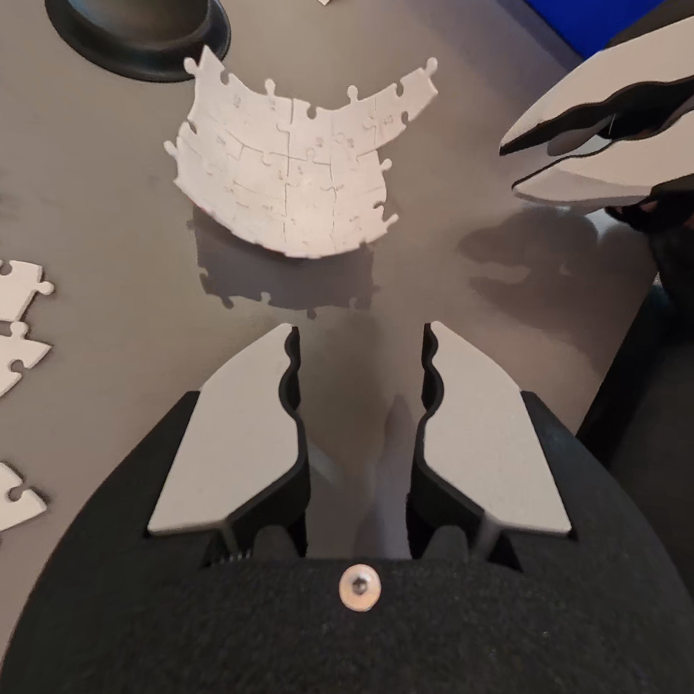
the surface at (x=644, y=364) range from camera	22.7 centimetres.
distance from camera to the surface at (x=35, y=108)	17.8 centimetres.
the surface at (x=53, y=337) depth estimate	15.6 centimetres.
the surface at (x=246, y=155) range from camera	16.4 centimetres.
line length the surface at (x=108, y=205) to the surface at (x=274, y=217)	8.4 centimetres.
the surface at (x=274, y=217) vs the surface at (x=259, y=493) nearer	The surface at (x=259, y=493).
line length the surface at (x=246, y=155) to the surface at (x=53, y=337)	11.8 centimetres.
